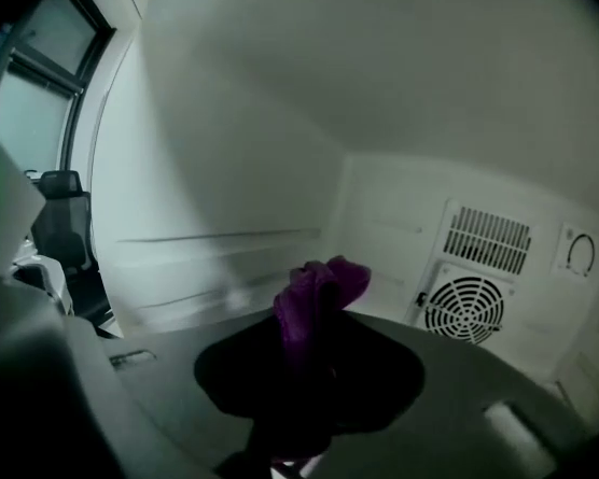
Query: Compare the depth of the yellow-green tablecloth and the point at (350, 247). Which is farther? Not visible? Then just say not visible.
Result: not visible
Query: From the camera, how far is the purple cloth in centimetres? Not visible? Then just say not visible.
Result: about 8.6 cm
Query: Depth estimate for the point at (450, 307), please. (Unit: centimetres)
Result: about 10.5 cm
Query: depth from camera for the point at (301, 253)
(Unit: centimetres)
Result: about 16.9 cm
